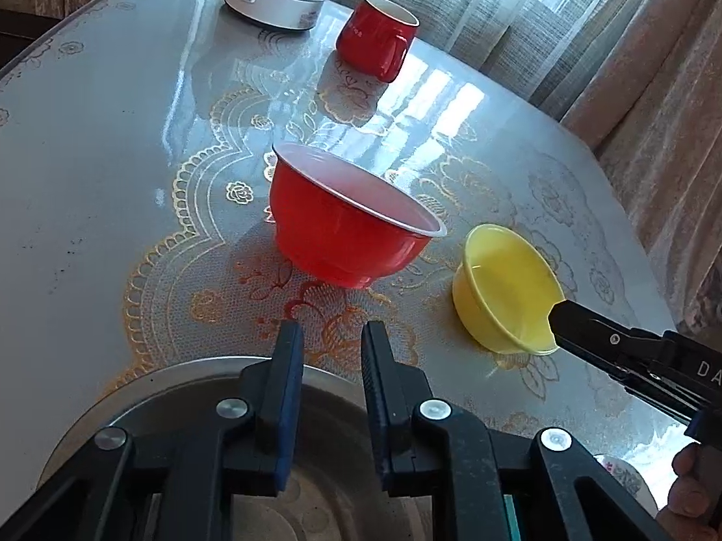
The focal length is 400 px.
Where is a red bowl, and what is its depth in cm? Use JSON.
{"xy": [349, 231], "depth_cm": 20.7}
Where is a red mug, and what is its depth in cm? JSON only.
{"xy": [379, 36], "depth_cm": 44.5}
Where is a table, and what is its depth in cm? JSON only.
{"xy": [8, 228], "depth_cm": 18.8}
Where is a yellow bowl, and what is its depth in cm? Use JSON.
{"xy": [509, 289], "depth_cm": 33.4}
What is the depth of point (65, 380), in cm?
15.9
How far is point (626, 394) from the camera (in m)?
0.329
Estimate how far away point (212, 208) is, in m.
0.267
